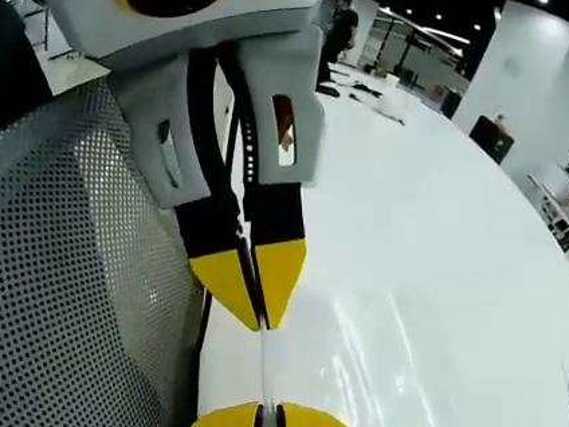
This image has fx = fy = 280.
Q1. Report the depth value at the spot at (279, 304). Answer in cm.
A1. ~12.5 centimetres

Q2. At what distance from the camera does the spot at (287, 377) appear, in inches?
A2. ~7.0 inches

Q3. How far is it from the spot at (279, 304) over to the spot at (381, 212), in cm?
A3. ~28.7 centimetres

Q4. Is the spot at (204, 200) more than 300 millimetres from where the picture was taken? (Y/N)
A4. N

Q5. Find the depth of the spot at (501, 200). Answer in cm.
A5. ~67.6 centimetres

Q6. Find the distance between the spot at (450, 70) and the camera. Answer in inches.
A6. ~148.7 inches

